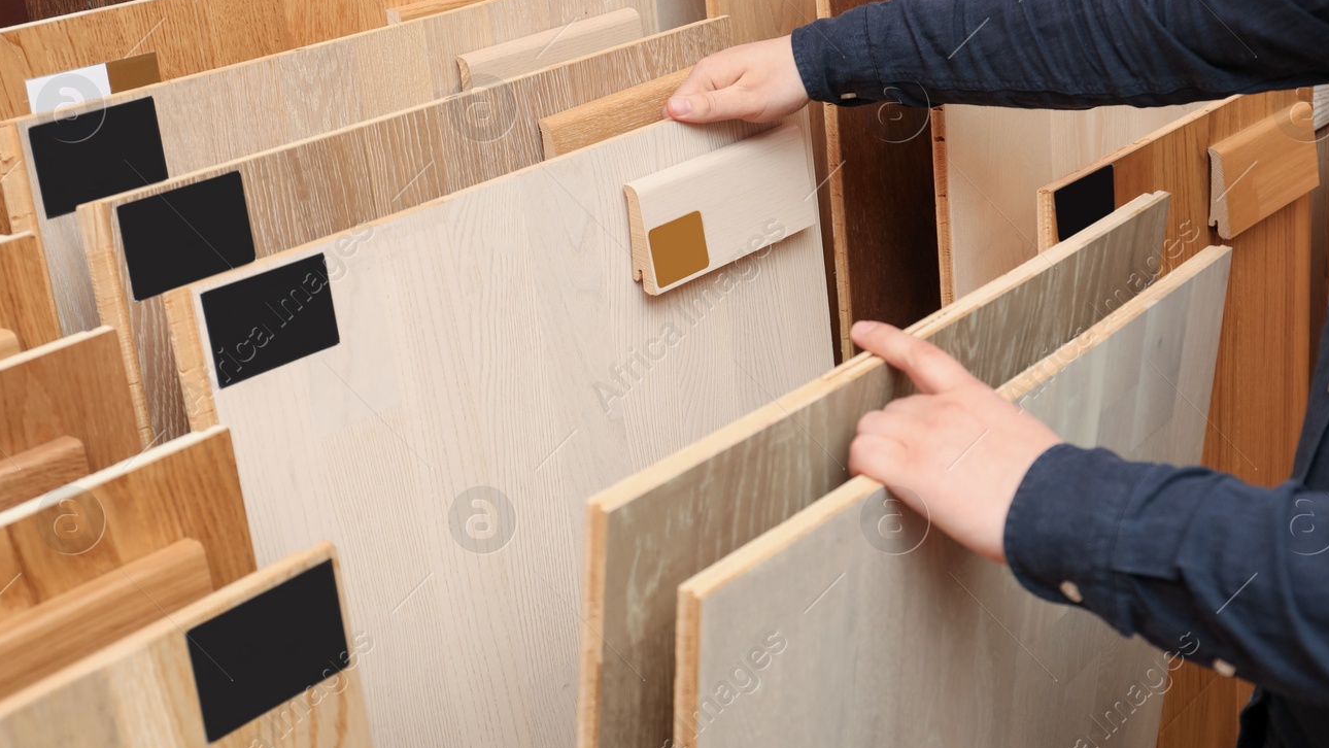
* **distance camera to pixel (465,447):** 128 centimeters
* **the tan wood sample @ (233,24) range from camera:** 139 centimeters
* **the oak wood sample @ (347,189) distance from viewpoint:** 125 centimeters
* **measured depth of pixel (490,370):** 128 centimeters
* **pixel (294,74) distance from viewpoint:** 134 centimeters
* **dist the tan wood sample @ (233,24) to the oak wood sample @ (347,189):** 22 centimeters
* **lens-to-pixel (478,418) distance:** 128 centimeters
